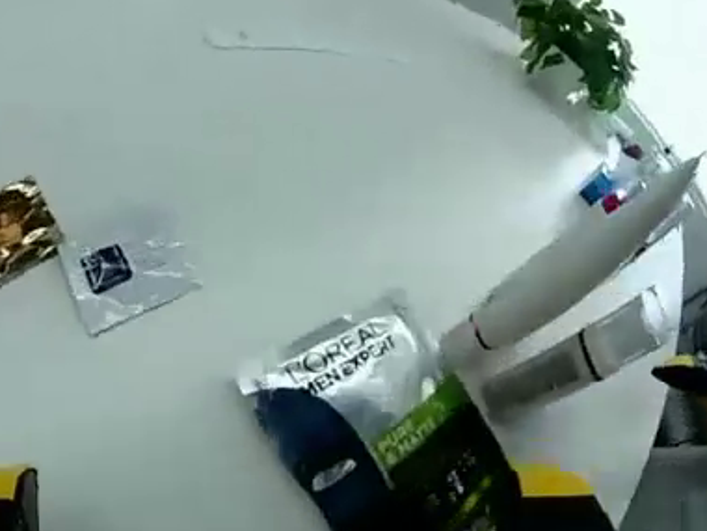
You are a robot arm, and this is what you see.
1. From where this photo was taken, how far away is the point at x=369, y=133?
33.2 centimeters
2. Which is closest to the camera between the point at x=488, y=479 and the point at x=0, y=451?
the point at x=0, y=451
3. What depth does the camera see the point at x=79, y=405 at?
12.9 centimeters
